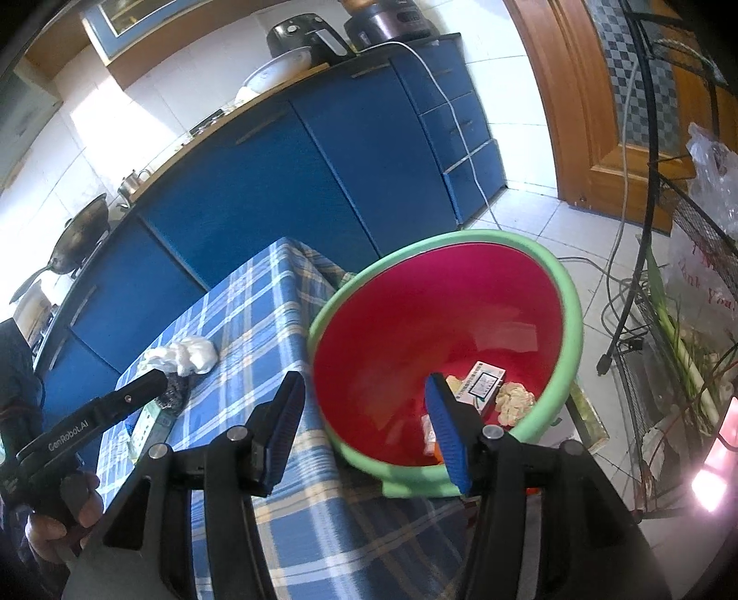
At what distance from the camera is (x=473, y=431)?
7.8 cm

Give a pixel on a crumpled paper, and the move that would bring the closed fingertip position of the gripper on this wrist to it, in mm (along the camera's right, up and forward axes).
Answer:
(514, 402), offset (199, -93, 197)

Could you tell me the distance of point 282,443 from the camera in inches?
3.37

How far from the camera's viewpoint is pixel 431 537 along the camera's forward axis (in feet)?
0.59

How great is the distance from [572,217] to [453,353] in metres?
0.94

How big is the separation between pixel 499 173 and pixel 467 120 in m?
0.32

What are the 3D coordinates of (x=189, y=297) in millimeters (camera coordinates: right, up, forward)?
(-462, 21, 639)

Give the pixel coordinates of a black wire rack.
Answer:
(652,154)

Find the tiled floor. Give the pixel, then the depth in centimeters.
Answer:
(595, 277), 68.2 centimeters

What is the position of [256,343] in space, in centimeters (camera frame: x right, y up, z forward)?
(-11.3, -3.9, 27.5)

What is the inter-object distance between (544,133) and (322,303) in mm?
1124

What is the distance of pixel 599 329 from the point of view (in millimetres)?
588

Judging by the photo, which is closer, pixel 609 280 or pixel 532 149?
pixel 609 280

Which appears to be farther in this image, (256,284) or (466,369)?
(466,369)

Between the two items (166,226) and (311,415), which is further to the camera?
(166,226)

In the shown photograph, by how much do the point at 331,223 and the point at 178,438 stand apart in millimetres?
683

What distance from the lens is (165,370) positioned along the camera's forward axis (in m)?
0.26

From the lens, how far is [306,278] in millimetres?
371

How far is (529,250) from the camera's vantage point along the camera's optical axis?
208 millimetres

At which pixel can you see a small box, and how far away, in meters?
(482,386), 0.369 meters

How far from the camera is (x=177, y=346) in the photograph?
0.27 metres
